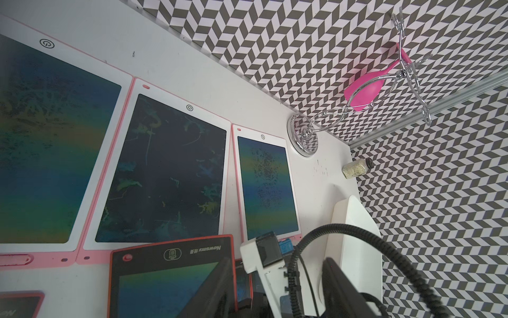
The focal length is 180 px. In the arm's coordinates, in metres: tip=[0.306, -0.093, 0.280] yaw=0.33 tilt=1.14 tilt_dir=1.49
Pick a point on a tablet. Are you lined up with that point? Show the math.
Tablet: pixel (267, 201)
Spot straight below the gripper: (159, 273)
Gap right in the image ≈ 0.216 m
Gap up in the image ≈ 0.150 m
Image right, in the arm's axes = (cos(yaw), sin(yaw)) = (cos(0.33), sin(0.33)) = (0.946, 0.324)
Image up, in the arm's axes = (-sin(yaw), cos(yaw)) = (-0.324, 0.946)
Move = gap right × image right + gap up × image up = 0.216 × (0.946, 0.324) + 0.150 × (-0.324, 0.946) = (0.156, 0.212) m
Goal = tip + move = (0.306, -0.093) + (0.156, 0.212) = (0.462, 0.119) m
Length of the move = √(0.156² + 0.212²) = 0.263 m
Lined up (within 0.02 m)? 0.263 ≥ 0.02, so no
